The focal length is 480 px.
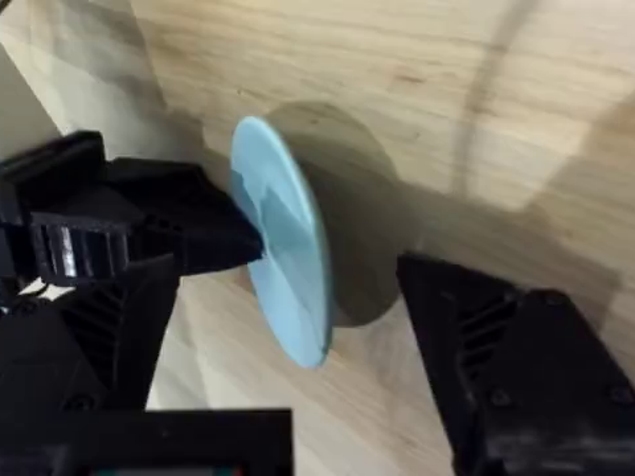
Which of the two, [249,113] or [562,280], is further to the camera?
[249,113]

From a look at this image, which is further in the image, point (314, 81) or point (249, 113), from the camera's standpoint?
point (249, 113)

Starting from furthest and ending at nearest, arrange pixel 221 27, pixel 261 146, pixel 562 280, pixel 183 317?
pixel 183 317
pixel 221 27
pixel 261 146
pixel 562 280

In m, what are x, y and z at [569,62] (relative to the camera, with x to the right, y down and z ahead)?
(0.075, -0.052, 0.148)

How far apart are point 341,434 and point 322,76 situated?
0.198 m

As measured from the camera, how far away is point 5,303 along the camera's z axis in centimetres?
22.2

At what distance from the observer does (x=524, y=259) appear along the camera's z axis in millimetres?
178

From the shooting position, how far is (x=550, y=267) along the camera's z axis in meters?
0.173

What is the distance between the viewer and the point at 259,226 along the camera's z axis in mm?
243

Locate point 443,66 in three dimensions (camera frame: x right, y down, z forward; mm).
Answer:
(44, -60, 172)

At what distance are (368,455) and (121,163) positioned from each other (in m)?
0.218

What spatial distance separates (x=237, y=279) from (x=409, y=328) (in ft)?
0.385

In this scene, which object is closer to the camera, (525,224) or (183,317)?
(525,224)

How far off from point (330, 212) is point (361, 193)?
0.86 inches

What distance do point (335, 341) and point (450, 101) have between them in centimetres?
13.9

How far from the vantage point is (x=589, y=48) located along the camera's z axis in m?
0.144

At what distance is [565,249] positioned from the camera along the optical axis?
0.168m

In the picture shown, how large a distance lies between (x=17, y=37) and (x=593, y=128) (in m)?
0.423

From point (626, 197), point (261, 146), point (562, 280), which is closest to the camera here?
point (626, 197)

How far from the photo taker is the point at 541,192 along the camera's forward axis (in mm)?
166

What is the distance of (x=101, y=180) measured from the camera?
0.251 metres

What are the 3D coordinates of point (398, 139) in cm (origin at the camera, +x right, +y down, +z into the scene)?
(3.2, -3.9, 19.3)

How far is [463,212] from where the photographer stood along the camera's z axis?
18.6 centimetres
